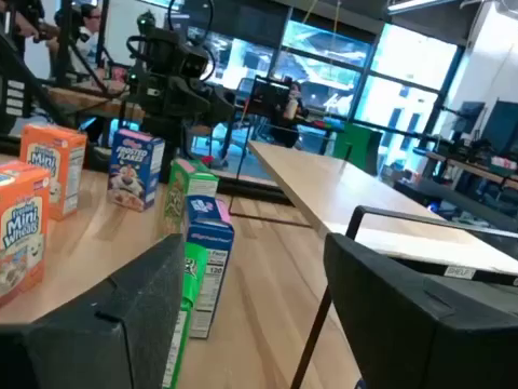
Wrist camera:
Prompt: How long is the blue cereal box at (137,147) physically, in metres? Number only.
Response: 0.126

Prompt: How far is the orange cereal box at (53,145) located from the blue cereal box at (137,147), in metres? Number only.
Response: 0.128

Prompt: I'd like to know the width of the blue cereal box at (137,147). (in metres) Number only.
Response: 0.081

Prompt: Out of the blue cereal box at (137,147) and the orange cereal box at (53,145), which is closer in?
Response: orange cereal box

